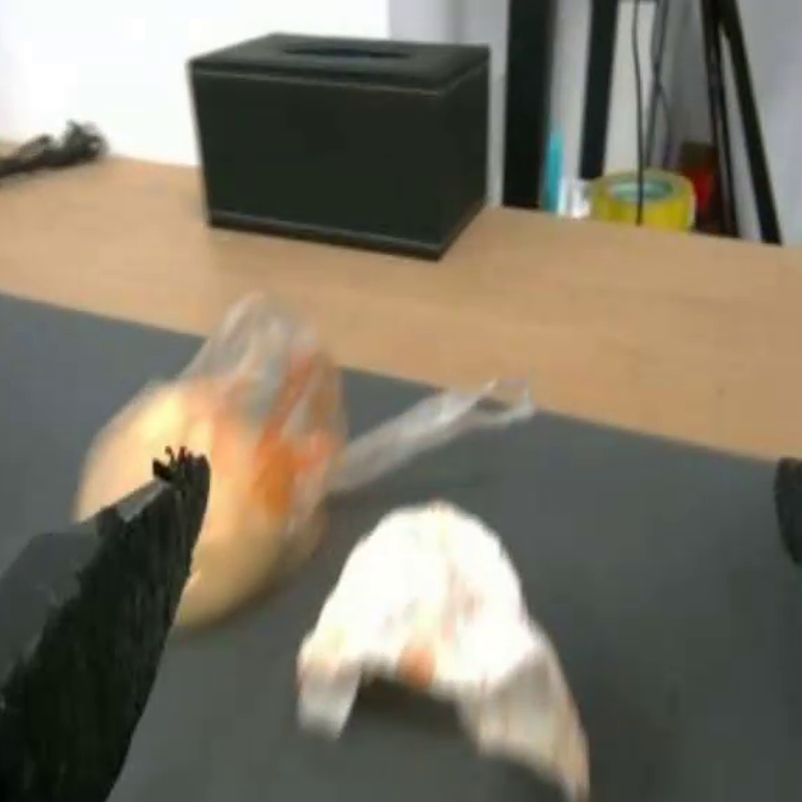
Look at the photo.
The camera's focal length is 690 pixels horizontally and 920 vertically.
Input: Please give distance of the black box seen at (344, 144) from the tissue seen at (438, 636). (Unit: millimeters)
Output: 359 mm
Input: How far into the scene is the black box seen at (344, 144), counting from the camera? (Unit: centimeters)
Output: 48 cm
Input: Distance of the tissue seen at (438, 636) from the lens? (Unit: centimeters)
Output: 20 cm
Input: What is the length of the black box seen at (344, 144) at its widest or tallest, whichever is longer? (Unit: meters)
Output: 0.22 m
